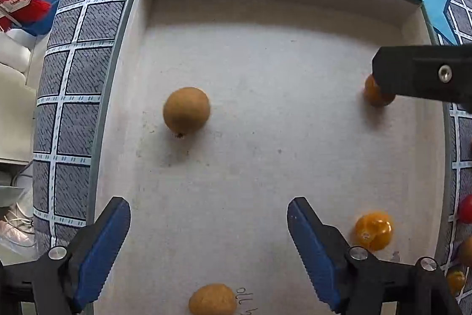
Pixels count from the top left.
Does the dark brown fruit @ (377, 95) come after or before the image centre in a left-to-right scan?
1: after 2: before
1: after
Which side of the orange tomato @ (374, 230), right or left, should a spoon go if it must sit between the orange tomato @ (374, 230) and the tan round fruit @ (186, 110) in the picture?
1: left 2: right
1: left
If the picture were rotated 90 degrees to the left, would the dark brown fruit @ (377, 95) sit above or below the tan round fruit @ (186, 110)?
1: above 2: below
1: above
